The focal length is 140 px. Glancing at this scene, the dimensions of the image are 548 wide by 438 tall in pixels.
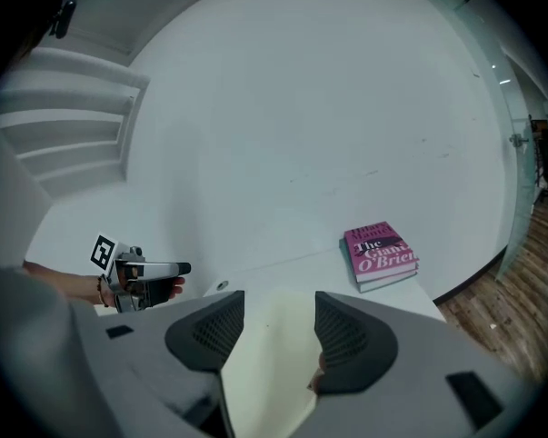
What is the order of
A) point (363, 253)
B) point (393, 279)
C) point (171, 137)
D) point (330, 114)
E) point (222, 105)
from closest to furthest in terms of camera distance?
point (393, 279) → point (363, 253) → point (330, 114) → point (222, 105) → point (171, 137)

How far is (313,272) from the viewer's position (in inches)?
17.76

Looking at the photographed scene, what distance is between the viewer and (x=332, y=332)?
7.5 centimetres

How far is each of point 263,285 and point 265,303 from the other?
89mm

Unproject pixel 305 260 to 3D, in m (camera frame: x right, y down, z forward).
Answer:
(0.128, 0.167, 0.531)

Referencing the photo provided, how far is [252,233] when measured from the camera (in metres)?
0.574

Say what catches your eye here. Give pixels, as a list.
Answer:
- folder [264,378]

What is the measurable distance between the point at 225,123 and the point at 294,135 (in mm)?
269

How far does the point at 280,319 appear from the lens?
322 mm

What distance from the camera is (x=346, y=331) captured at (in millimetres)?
62

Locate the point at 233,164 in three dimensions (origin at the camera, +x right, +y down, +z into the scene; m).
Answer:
(-0.157, -0.207, 0.496)

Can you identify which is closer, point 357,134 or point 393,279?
point 393,279

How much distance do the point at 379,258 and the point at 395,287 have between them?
0.086 m

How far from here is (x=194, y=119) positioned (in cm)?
46.0

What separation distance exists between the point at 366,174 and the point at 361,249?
25.9 cm

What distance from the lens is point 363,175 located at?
0.416 meters

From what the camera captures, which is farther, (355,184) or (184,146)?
(184,146)

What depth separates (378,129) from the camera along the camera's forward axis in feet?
1.156
